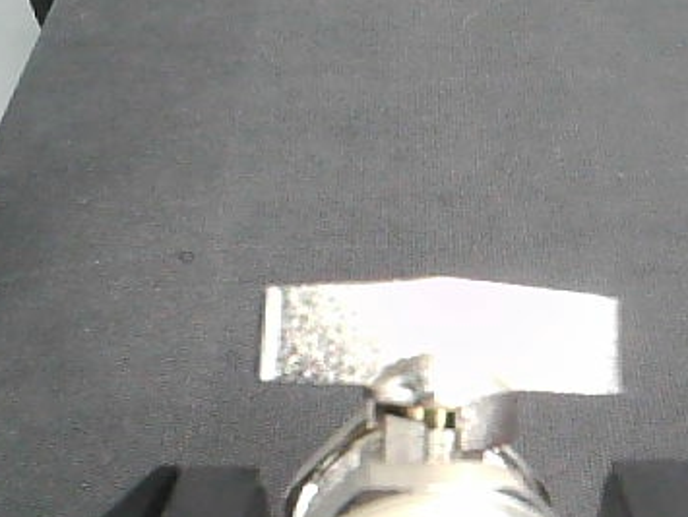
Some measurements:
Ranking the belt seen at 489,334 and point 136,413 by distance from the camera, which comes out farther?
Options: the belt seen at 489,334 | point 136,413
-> point 136,413
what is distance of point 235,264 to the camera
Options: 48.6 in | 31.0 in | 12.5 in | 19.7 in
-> 19.7 in
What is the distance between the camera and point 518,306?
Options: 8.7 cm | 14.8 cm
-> 14.8 cm
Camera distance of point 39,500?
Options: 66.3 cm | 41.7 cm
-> 41.7 cm
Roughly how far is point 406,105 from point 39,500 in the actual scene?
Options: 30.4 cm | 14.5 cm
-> 30.4 cm
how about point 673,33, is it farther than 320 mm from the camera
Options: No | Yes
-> Yes
